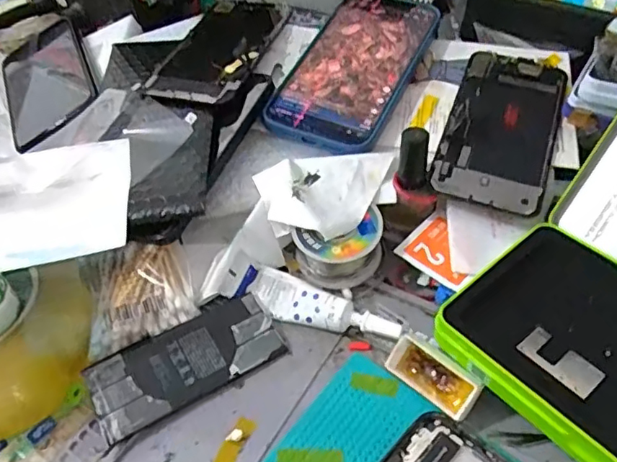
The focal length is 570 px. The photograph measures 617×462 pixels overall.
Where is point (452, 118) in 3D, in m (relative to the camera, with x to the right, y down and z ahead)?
(0.099, -0.078, 0.390)

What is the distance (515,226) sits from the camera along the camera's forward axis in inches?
13.87

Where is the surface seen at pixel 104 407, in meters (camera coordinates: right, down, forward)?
(-0.103, 0.090, 0.296)

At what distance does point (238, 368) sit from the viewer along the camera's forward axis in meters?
0.316

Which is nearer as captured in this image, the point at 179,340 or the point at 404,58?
the point at 179,340

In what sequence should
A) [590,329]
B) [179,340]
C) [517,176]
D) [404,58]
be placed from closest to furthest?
[590,329]
[179,340]
[517,176]
[404,58]

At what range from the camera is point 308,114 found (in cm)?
39.0

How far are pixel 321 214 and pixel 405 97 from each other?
0.128 metres

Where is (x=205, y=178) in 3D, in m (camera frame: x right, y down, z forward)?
(-0.062, -0.032, 0.351)

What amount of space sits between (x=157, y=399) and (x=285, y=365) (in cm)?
7.0

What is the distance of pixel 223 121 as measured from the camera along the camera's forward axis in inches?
14.93

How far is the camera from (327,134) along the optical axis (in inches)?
15.11

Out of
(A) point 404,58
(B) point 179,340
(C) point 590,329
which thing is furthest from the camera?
(A) point 404,58

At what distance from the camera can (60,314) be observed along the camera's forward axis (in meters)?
0.304

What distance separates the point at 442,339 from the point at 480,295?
0.032m

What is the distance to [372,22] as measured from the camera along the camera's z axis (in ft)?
1.460

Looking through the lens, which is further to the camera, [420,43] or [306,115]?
[420,43]

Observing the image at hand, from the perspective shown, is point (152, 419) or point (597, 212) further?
point (597, 212)

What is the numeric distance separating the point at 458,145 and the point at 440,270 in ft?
0.295

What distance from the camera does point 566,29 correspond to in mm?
439

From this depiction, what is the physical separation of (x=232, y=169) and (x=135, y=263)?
0.276 ft

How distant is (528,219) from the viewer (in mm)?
347

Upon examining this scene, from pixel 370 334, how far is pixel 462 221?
94 mm
